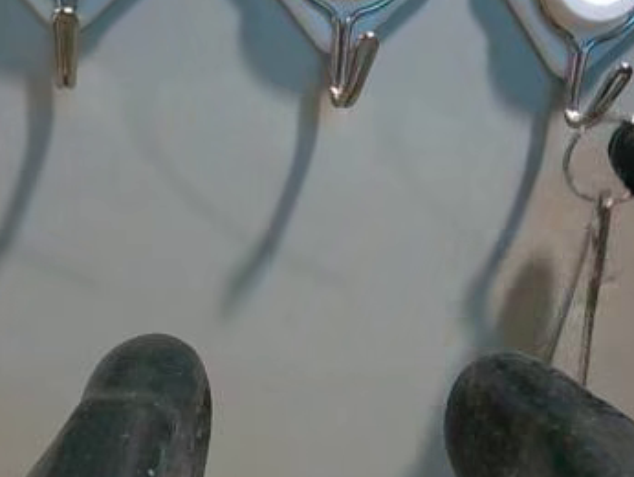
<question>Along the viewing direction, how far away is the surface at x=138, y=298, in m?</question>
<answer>0.17</answer>
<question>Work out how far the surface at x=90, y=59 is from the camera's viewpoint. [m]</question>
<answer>0.16</answer>
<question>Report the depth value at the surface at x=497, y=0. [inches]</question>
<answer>7</answer>
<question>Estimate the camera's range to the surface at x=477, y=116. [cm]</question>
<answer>19</answer>
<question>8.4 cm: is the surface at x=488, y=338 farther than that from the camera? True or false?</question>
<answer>True</answer>
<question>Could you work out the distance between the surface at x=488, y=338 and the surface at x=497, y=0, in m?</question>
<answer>0.08</answer>
